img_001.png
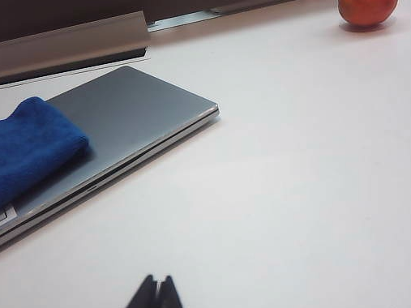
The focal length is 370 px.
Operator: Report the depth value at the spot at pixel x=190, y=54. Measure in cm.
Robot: About 61.5 centimetres.
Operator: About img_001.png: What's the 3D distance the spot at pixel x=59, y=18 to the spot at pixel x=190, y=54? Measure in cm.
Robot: Around 32.2 centimetres, point to point.
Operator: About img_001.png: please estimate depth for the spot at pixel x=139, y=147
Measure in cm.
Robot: Maybe 37.1 centimetres.
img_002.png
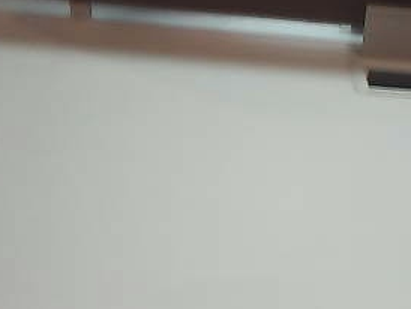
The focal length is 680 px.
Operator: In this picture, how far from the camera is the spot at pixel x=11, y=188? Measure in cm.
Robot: Approximately 47.7 centimetres.
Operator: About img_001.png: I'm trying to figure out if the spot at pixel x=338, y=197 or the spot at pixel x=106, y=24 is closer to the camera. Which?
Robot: The spot at pixel x=338, y=197 sits closer.
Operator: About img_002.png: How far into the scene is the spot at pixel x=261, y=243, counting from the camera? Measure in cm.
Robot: The spot at pixel x=261, y=243 sits about 42.1 centimetres away.
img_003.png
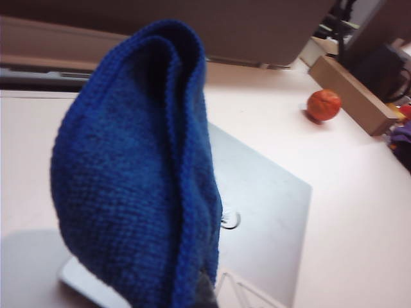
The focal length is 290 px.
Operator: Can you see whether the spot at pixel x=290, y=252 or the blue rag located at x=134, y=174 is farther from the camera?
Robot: That's the spot at pixel x=290, y=252.
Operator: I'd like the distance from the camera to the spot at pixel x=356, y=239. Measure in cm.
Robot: It's 49.0 centimetres away.
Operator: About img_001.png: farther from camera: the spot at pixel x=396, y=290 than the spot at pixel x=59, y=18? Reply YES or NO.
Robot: NO
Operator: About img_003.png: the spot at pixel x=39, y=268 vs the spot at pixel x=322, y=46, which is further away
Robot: It would be the spot at pixel x=322, y=46.
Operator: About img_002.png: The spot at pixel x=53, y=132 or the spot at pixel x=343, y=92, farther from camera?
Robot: That would be the spot at pixel x=343, y=92.
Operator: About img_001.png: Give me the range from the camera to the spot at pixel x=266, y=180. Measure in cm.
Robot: Somewhere near 32.4 centimetres.
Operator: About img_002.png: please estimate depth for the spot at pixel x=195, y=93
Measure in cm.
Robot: It's 64.6 centimetres away.
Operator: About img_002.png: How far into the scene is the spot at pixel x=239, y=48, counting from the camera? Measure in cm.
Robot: Close to 77.9 centimetres.
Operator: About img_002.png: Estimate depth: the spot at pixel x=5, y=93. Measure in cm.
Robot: It's about 63.1 centimetres away.
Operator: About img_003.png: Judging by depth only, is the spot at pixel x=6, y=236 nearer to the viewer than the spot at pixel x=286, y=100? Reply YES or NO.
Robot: YES
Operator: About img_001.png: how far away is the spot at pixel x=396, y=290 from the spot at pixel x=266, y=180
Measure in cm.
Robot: 13.0 centimetres or so.
